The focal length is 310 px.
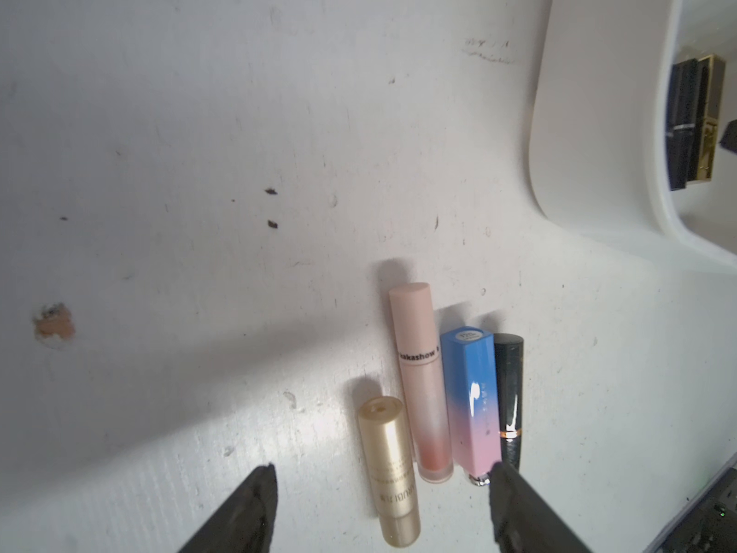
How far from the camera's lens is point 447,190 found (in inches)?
6.18

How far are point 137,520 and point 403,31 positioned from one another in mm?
208

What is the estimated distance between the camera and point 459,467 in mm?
176

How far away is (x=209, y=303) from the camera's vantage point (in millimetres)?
112

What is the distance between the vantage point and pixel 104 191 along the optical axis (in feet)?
0.322

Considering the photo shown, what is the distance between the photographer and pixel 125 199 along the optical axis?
10.0 cm

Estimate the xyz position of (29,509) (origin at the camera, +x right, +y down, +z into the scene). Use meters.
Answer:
(-0.107, 0.068, 0.093)

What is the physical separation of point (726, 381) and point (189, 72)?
1.985 ft

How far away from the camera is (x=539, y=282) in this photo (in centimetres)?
19.4

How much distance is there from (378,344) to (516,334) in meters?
0.096

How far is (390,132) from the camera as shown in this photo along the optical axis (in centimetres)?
14.1

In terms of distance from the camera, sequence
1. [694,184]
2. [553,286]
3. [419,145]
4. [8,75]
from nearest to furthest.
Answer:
[8,75] → [419,145] → [553,286] → [694,184]

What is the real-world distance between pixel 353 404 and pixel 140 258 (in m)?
0.100

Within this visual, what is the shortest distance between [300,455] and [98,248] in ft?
0.342

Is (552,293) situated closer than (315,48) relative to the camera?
No

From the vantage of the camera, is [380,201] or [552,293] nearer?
[380,201]

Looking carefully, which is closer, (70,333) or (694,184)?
(70,333)

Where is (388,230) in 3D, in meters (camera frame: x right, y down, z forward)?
(0.010, -0.019, 0.144)

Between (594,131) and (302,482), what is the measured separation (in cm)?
19.7

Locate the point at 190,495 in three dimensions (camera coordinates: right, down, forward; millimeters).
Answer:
(-68, 78, 113)

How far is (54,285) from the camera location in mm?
94

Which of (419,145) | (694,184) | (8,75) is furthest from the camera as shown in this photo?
(694,184)

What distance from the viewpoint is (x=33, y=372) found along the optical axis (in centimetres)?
9.2
